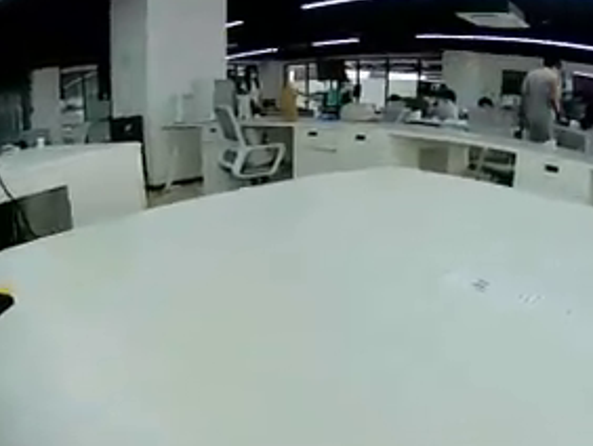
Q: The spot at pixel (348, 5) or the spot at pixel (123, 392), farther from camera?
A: the spot at pixel (348, 5)
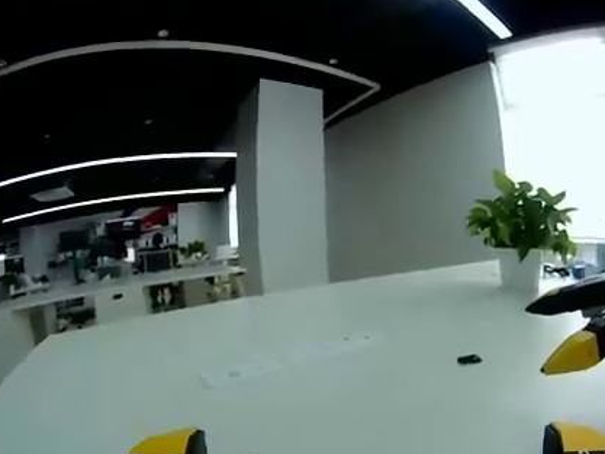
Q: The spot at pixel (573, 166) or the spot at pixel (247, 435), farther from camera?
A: the spot at pixel (573, 166)
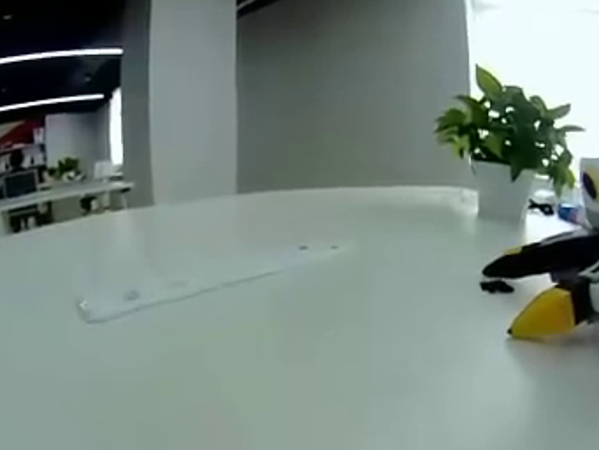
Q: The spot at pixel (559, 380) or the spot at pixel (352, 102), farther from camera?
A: the spot at pixel (352, 102)
